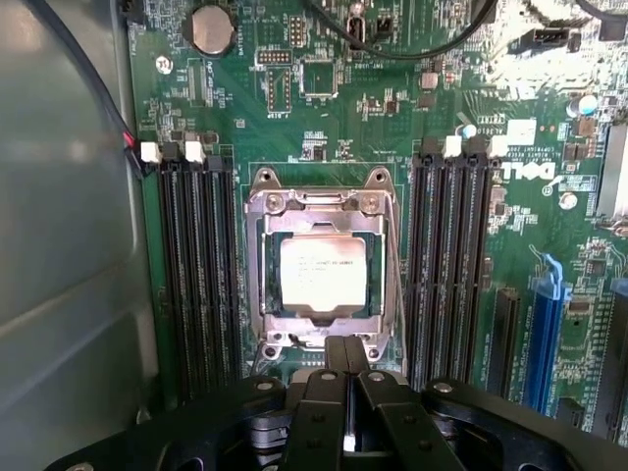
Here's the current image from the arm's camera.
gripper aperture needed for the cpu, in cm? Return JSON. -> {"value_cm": 4.3}
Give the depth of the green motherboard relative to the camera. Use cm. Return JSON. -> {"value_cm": 18.3}
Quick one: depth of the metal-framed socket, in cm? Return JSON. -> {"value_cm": 20.3}
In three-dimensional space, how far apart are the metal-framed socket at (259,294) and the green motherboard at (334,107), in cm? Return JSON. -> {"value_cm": 10.1}
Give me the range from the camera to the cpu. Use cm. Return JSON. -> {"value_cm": 19.1}
